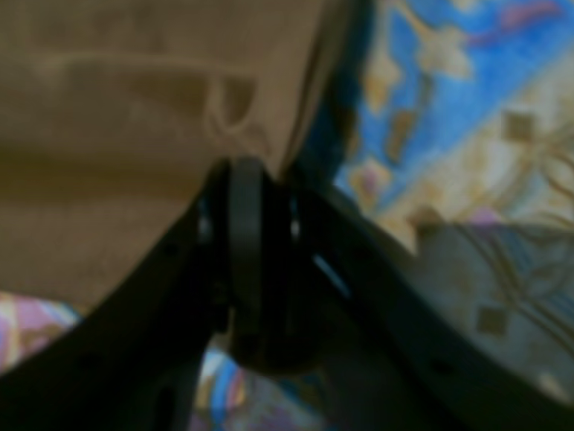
**Question:** Tell me the distance between the camera and point <394, 70>.
**Answer:** 10.6 cm

**Question:** Estimate the camera's range to point <470, 177>.
**Answer:** 10.7 cm

**Question:** what is distance of point <538, 314> to the camera
**Answer:** 10.8 cm

**Question:** I'm checking: point <273, 397> further than 20 cm from the camera? (yes/no)
**Answer:** no

**Question:** how far point <422, 30> from point <394, 70>
**Answer:** 1.2 cm

